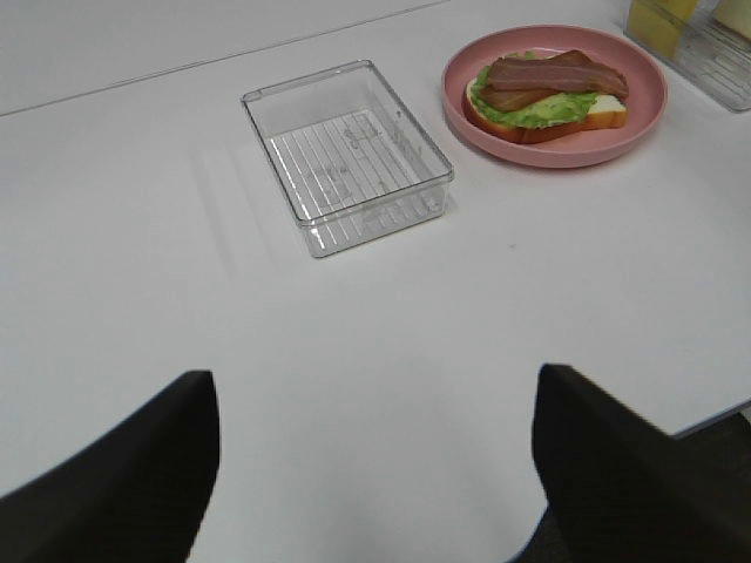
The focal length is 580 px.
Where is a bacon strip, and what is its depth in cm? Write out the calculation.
Location: (569, 70)
Edges: (491, 68), (622, 75)
Size in pixels = sqrt((622 - 491)^2 + (75 - 68)^2) = 131 px
Actual size ≈ 12.5 cm
Distance = focal length * actual size / size in pixels = 580 * 12.5 / 131 = 55.3 cm
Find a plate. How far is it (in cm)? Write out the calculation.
Location: (588, 147)
Edges: (442, 96), (667, 96)
Size in pixels = 667 - 442 = 225 px
Actual size ≈ 20.4 cm
Distance = focal length * actual size / size in pixels = 580 * 20.4 / 225 = 52.6 cm
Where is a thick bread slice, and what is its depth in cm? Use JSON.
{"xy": [608, 114], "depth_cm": 53.6}
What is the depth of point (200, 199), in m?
0.527
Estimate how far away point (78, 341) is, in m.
0.434
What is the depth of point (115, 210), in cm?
52.4
